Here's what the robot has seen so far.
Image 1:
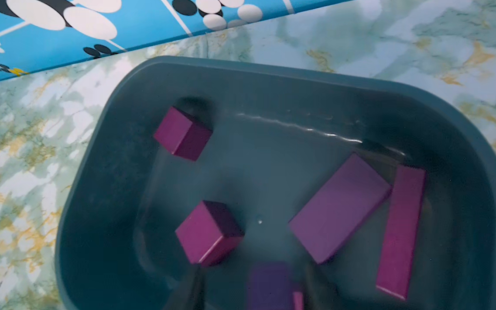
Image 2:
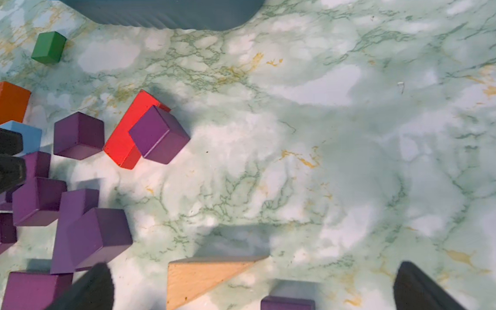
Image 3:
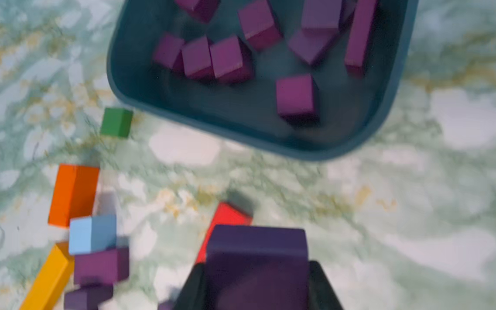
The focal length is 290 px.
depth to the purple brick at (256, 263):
88 millimeters.
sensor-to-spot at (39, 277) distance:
326 millimeters.
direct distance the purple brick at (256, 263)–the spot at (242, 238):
8 millimeters.
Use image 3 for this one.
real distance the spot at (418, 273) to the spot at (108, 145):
308 millimeters.
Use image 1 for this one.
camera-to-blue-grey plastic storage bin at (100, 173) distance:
225 millimeters.
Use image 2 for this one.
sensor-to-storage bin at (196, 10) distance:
214 millimeters.
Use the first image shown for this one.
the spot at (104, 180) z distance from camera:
228 millimeters.
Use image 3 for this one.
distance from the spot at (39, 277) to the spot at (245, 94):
283 millimeters.
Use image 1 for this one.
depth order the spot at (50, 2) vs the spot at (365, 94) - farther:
The spot at (50, 2).
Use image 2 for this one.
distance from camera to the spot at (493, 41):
184 millimeters.
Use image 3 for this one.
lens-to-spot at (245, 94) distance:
270 millimeters.
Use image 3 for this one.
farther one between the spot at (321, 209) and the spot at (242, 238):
The spot at (321, 209).
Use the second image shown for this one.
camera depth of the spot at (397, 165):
190 millimeters.
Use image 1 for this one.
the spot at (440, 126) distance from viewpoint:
129 millimeters.
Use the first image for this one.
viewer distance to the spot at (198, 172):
245 millimeters.
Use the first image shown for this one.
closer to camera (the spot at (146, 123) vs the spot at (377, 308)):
The spot at (377, 308).
